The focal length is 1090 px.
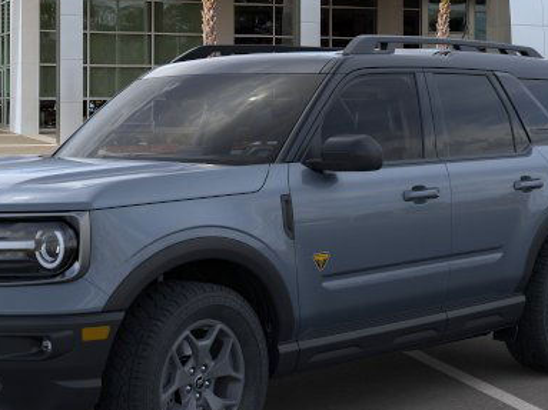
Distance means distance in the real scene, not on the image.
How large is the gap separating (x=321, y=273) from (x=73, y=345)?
130 centimetres

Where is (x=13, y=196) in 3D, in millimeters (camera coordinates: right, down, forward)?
(-1036, -34, 4309)

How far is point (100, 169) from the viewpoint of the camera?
15.9ft

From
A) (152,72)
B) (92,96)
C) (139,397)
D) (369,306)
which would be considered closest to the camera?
(139,397)

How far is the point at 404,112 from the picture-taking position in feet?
18.6

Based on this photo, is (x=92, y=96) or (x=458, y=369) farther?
(x=92, y=96)

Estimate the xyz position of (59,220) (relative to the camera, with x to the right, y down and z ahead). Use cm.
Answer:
(-84, 6, 425)

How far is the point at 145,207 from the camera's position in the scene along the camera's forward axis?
443 centimetres

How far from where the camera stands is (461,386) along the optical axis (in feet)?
20.4

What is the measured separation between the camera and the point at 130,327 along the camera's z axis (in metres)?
4.43

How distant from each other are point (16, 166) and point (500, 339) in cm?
301

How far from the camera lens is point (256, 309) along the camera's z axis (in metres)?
5.00

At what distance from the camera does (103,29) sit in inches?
1480

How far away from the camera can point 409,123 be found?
5.66 m

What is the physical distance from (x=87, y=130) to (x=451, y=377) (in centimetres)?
252

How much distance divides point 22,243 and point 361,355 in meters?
1.86

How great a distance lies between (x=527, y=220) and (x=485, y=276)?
48 centimetres

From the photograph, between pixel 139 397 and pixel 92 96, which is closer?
pixel 139 397

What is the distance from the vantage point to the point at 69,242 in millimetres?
4232

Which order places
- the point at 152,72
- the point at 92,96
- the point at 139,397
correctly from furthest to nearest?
1. the point at 92,96
2. the point at 152,72
3. the point at 139,397

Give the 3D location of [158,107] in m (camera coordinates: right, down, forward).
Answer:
(-0.61, -0.51, 5.72)

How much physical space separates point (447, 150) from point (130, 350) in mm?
2238

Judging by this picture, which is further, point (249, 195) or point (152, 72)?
point (152, 72)
